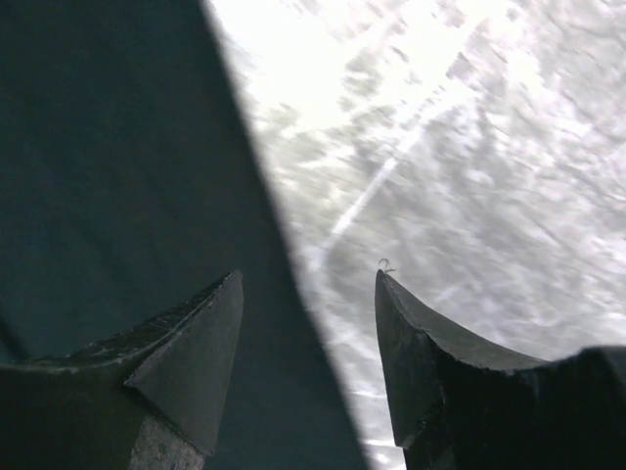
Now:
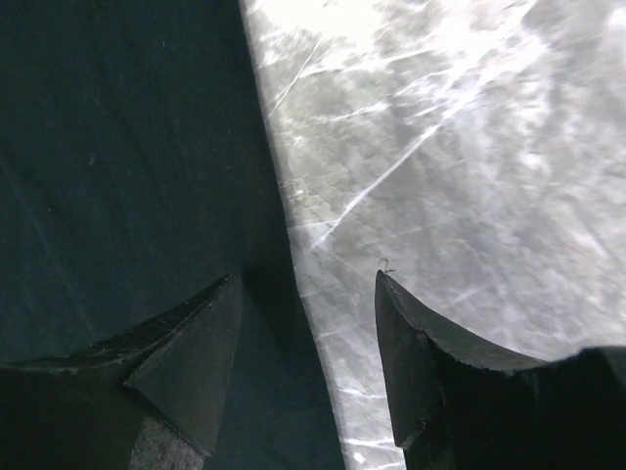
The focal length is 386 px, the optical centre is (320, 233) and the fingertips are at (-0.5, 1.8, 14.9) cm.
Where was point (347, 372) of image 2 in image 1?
[358, 375]
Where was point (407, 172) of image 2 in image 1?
[378, 197]
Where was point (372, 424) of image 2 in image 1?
[388, 424]
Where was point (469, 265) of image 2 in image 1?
[444, 267]
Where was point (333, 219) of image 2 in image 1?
[325, 243]
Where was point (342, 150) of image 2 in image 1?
[324, 187]
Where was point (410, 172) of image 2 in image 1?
[380, 197]
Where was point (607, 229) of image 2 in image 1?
[554, 223]
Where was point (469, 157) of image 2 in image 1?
[424, 179]
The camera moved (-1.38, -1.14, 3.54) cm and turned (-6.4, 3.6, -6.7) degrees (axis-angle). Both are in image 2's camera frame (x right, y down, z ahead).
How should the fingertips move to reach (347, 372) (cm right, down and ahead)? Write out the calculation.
Same point in image 1: (358, 375)
Lens distortion: small
With the camera's turn undone = (358, 375) rotated by (6.4, -3.6, 6.7) degrees = (319, 329)
Parallax in y = 329 - 372 = -43 px
Pixels from centre = 329 - 233 = 96 px
Depth = (focal length · move down - pixels from centre · move ahead) / parallax = (386 · (-1.14) - 96 · 3.54) / (-43) = (-440.04 - 339.84) / (-43) = -779.88 / (-43) = 18.1 cm
Right of the camera = (x - centre x) · depth / focal length = (347 - 320) · 18.1 / 386 = 1.3 cm
Down from the camera = (y - centre y) · depth / focal length = (372 - 233) · 18.1 / 386 = 6.5 cm
Offset = (right, down, depth) - fingertips = (1.3, 6.5, 18.1) - (-0.5, 1.8, 14.9) = (1.8, 4.7, 3.2) cm
If I closed now, would that point be between the fingertips? no
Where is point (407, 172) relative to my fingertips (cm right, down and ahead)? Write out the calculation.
Same point in image 1: (378, 197)
Lens distortion: small
With the camera's turn undone = (378, 197) rotated by (6.4, -3.6, 6.7) degrees = (361, 159)
Parallax in x = 361 - 407 = -46 px
Pixels from centre = 361 - 320 = 41 px
Depth = (focal length · move right - pixels from centre · move ahead) / parallax = (386 · (-1.38) - 41 · 3.54) / (-46) = (-532.68 - 145.14) / (-46) = -677.82 / (-46) = 14.7 cm
Right of the camera = (x - centre x) · depth / focal length = (407 - 320) · 14.7 / 386 = 3.3 cm
Down from the camera = (y - centre y) · depth / focal length = (172 - 233) · 14.7 / 386 = -2.3 cm
Offset = (right, down, depth) - fingertips = (3.3, -2.3, 14.7) - (-0.5, 1.8, 14.9) = (3.8, -4.1, -0.2) cm
If I closed now, would that point be between the fingertips? no
